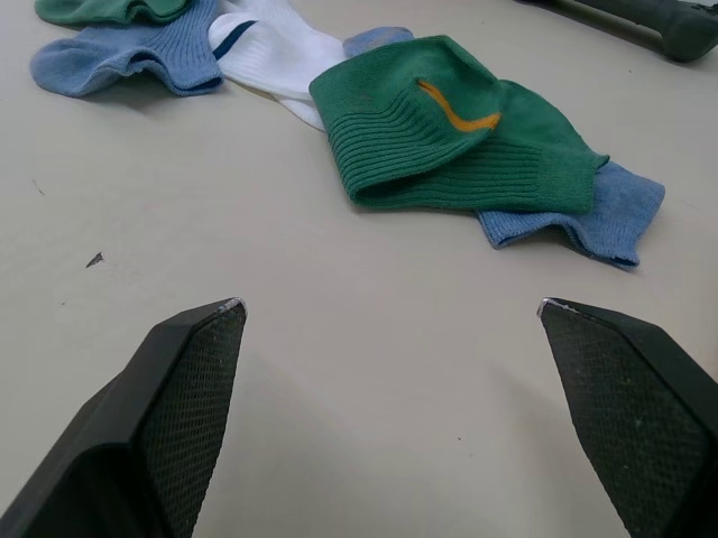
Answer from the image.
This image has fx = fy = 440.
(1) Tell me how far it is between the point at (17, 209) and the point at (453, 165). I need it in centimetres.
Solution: 16.8 cm
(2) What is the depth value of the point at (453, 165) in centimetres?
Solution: 19.1 cm
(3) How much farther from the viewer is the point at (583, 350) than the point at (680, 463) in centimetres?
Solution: 2.5 cm
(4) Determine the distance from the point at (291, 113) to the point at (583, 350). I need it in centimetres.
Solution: 19.0 cm
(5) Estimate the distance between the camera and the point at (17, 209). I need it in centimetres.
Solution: 15.1 cm
